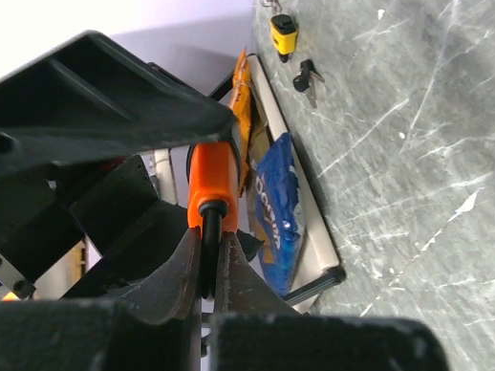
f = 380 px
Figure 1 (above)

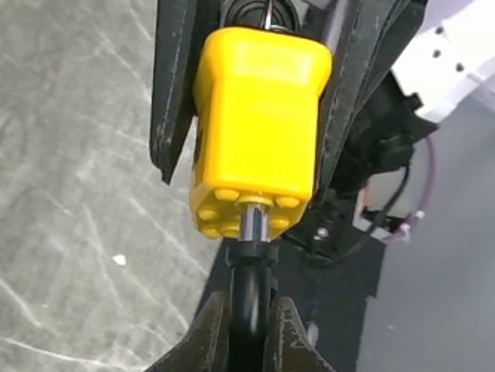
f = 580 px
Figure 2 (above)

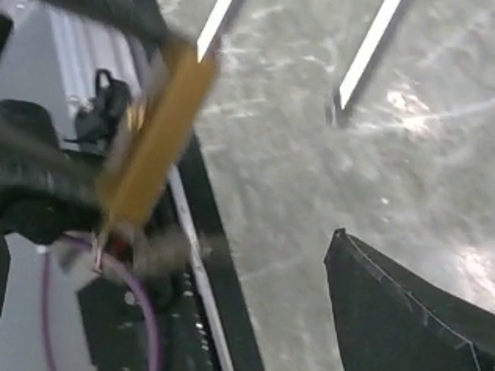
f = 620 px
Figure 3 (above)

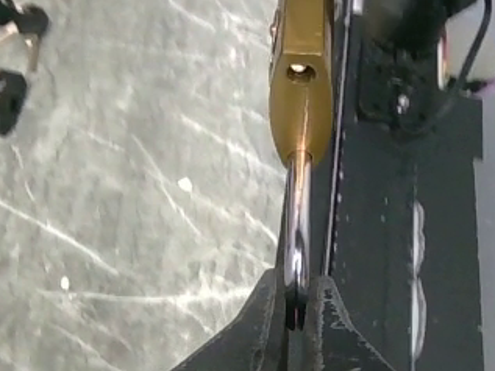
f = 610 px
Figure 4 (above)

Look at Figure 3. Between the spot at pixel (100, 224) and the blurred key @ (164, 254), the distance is 2 in.
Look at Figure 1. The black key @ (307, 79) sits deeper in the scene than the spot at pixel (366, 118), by 5 in.
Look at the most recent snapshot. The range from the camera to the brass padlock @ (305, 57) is 5 in.
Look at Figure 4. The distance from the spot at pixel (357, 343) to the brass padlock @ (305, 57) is 3 in.
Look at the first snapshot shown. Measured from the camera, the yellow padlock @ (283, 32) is 21 in away.
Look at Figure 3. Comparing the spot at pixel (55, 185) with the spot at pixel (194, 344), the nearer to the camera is the spot at pixel (55, 185).
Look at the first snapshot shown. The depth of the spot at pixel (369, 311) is 18 in.
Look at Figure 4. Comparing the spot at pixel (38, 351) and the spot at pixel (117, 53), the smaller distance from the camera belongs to the spot at pixel (38, 351).
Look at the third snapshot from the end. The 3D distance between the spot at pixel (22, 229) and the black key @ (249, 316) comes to 15 in.
